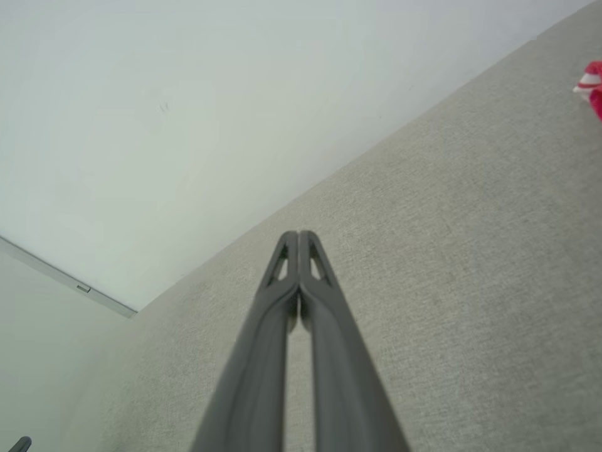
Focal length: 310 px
(1) Farther one, point <533, 422> or point <407, 222>?
Solution: From the camera's viewpoint, the farther of point <533, 422> and point <407, 222> is point <407, 222>.
(2) i need the depth for point <70, 237>
Roughly is fine.
Solution: The camera depth at point <70, 237> is 82 cm.
(3) Between point <533, 422> and point <70, 237>, what's the distance? Roughly is fine.
Solution: The straight-line distance between point <533, 422> and point <70, 237> is 101 cm.
(4) Give me the range from the camera to point <322, 194>. Roughly is fine.
Solution: In this image, the depth of point <322, 194> is roughly 45 cm.
